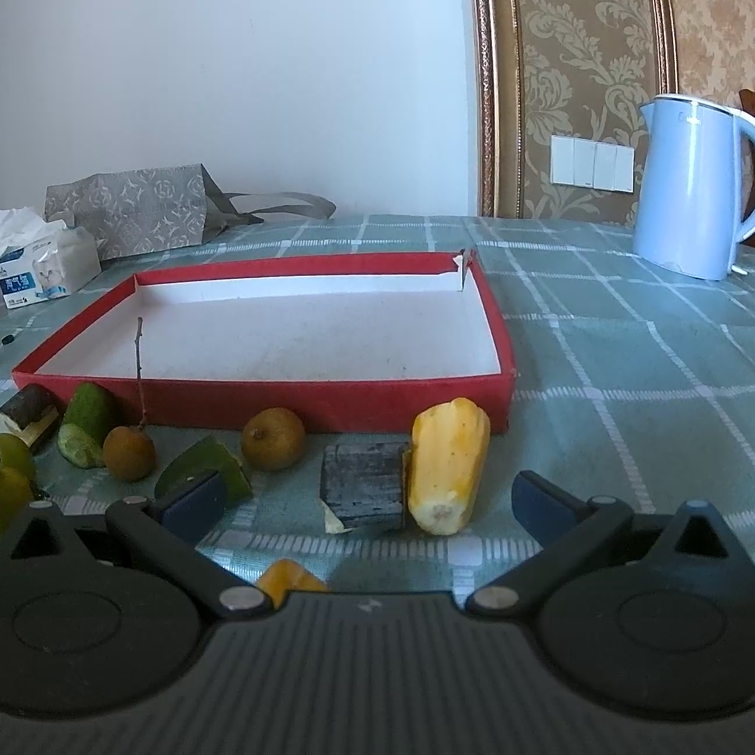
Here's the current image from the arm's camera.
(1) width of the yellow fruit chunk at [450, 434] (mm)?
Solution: Maybe 27 millimetres.
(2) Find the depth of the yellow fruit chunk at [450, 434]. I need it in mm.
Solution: Approximately 159 millimetres.
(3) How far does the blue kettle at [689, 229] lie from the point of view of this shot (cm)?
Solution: 40.3 centimetres, roughly.
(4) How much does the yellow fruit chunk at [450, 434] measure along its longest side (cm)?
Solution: 5.2 centimetres, roughly.
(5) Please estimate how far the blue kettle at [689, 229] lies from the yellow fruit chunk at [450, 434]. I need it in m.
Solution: Somewhere around 0.476 metres.
